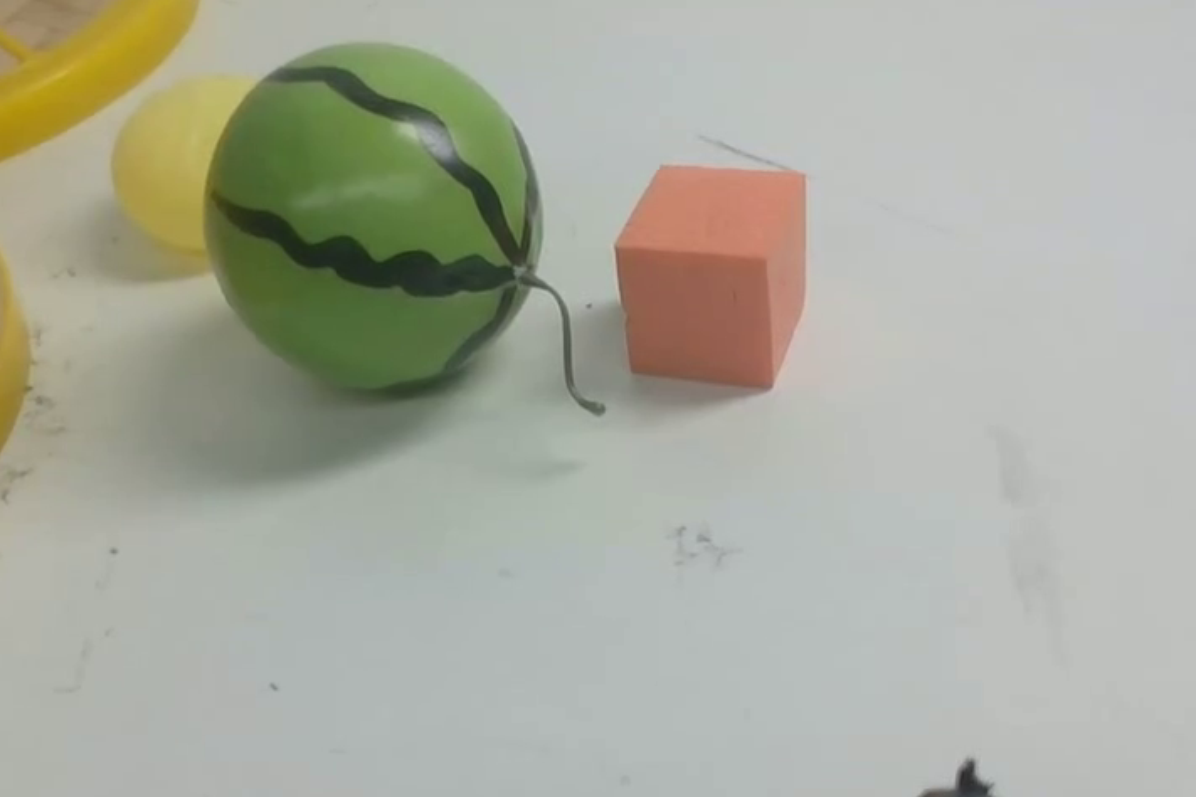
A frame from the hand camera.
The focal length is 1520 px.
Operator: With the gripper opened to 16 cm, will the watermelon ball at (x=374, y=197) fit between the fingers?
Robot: yes
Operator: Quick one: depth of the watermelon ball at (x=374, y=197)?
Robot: 318 mm
